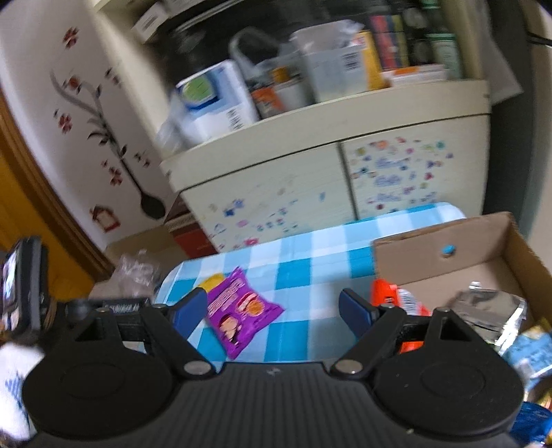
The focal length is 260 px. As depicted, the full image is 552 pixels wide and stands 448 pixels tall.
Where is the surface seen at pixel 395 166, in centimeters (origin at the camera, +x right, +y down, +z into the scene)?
(18.3, -9.7, 34.3)

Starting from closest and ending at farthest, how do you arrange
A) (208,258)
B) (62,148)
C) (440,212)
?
(440,212), (208,258), (62,148)

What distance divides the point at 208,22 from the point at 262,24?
9.1cm

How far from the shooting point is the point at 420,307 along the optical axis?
186 millimetres

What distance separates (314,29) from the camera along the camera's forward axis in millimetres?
228

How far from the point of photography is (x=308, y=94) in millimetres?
324

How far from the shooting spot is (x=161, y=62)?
0.369 m

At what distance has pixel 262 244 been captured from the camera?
45.7 cm

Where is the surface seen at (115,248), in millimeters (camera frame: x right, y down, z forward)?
(-855, 94, 1201)

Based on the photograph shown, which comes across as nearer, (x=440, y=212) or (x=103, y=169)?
(x=440, y=212)

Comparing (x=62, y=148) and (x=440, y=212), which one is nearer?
(x=440, y=212)

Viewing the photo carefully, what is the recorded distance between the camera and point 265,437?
0.117 feet

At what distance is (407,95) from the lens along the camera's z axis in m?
0.276

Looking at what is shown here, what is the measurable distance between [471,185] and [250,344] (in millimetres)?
436

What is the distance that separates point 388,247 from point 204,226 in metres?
0.314

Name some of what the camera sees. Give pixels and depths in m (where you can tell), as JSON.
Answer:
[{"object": "red pack", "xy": [386, 293], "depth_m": 0.195}, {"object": "silver bag", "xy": [490, 310]}, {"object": "blue packet", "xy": [531, 348]}, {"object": "cardboard box", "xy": [497, 238]}, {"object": "purple bag", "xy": [242, 310], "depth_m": 0.320}]

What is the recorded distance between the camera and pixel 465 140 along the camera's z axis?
0.973 ft

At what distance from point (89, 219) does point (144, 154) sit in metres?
0.566
